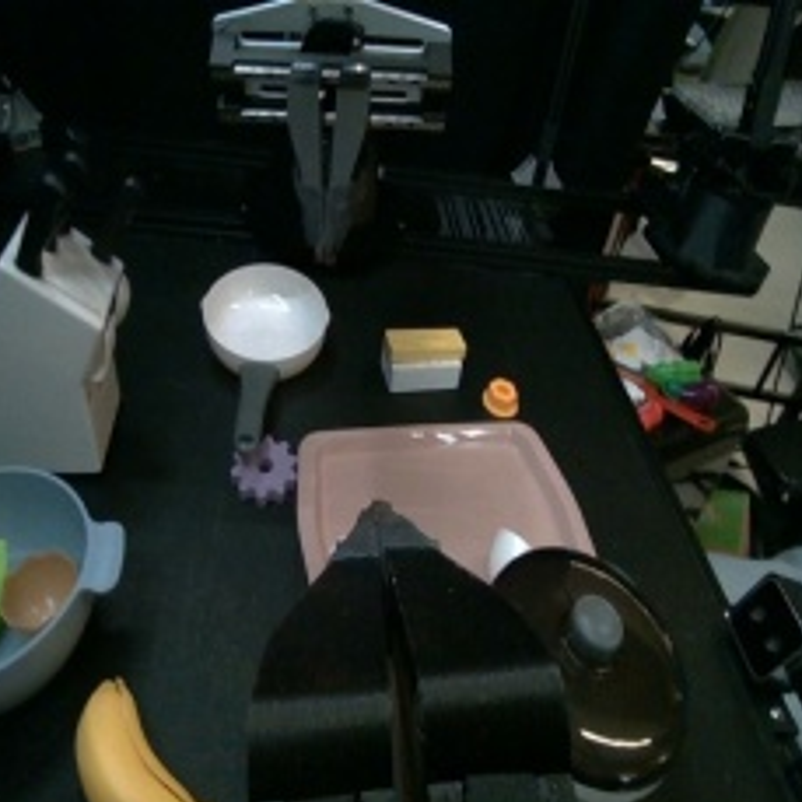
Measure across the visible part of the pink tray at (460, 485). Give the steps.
Physical span ≈ 22.0 cm
Edge pixels: (298, 504), (572, 498)
Span in the image = √((572 − 298)² + (504 − 498)²) = 274 px
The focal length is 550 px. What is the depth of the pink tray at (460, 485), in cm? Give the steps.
Distance from the camera = focal length × physical span ÷ span in the image = 550 × 22.0 ÷ 274 = 44.2 cm
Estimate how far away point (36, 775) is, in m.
0.298
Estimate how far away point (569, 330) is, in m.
0.616
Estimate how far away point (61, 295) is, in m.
0.352
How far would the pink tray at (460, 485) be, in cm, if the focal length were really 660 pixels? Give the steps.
Distance from the camera = focal length × physical span ÷ span in the image = 660 × 22.0 ÷ 274 = 53.0 cm
